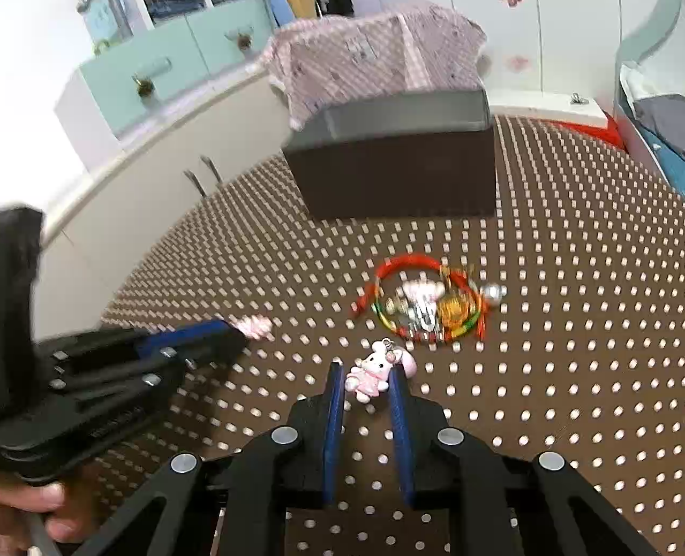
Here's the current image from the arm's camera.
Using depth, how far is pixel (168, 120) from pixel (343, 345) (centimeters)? 84.7 centimeters
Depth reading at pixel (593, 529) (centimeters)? 3.6 centimeters
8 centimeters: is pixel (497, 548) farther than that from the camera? no
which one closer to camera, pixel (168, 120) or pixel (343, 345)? pixel (343, 345)
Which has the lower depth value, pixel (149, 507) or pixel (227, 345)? pixel (149, 507)
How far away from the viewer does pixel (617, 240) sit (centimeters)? 16.0 centimeters
